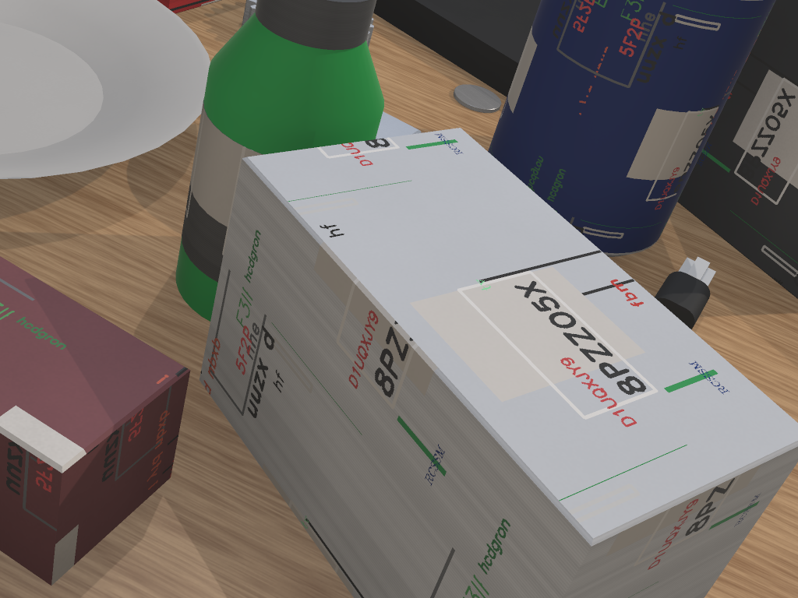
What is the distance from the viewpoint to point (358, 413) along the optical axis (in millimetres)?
235

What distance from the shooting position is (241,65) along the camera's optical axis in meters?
0.277

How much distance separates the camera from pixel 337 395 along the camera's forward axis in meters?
0.240

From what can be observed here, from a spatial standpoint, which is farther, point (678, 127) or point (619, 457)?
point (678, 127)

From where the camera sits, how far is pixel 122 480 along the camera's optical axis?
24.1cm

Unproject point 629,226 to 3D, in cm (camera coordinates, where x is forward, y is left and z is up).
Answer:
(38.9, -8.3, 2.6)

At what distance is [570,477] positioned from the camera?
19.6 centimetres

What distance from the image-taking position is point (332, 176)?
256 mm

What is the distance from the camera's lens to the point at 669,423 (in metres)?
0.215

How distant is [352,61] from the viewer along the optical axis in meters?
0.279

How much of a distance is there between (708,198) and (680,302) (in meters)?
0.085

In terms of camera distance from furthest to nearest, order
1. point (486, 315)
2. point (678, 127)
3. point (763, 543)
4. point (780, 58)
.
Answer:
point (780, 58), point (678, 127), point (763, 543), point (486, 315)

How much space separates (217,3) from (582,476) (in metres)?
0.355

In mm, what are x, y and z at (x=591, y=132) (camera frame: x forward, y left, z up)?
(366, -65, 56)

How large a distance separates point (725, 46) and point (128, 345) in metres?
0.217

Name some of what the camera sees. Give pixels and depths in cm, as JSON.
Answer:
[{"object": "coin", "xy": [477, 98], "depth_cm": 47.5}]

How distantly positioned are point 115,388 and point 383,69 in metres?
0.278

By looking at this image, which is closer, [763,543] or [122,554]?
[122,554]
